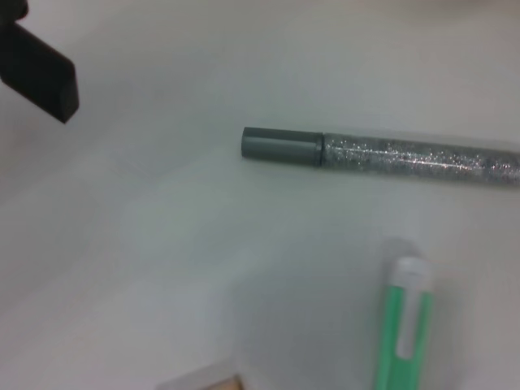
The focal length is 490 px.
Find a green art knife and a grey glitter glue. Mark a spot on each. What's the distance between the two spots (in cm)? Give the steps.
Green art knife: at (405, 326), depth ≈ 18.7 cm
Grey glitter glue: at (383, 153), depth ≈ 19.1 cm
Offset in the image plane ≈ 6.6 cm
Depth offset = 19.1 − 18.7 = 0.4 cm
Distance = √(offset in the image plane² + depth offset²) = √(6.6² + 0.4²) = 6.6 cm
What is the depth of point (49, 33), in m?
0.221
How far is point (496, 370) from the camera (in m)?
0.186
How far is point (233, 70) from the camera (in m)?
0.214
